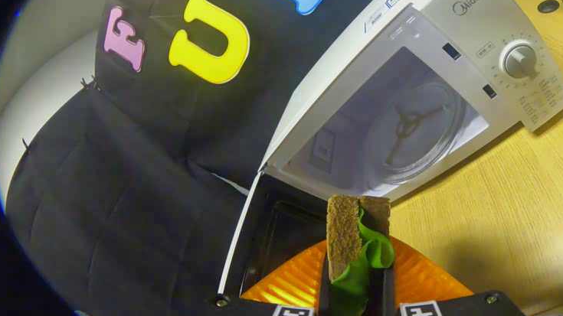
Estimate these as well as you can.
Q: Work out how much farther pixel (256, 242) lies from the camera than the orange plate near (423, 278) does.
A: Relative to the camera, pixel (256, 242) is deeper than the orange plate near (423, 278) by 22.0 cm.
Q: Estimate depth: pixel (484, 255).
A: The z-distance from the camera to pixel (484, 255) is 20.3 cm.
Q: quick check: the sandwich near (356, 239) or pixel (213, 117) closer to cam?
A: Out of the sandwich near (356, 239) and pixel (213, 117), closest to the camera is the sandwich near (356, 239).
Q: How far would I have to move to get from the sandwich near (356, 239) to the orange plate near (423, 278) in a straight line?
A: The vector from the sandwich near (356, 239) to the orange plate near (423, 278) has a length of 3.9 cm.
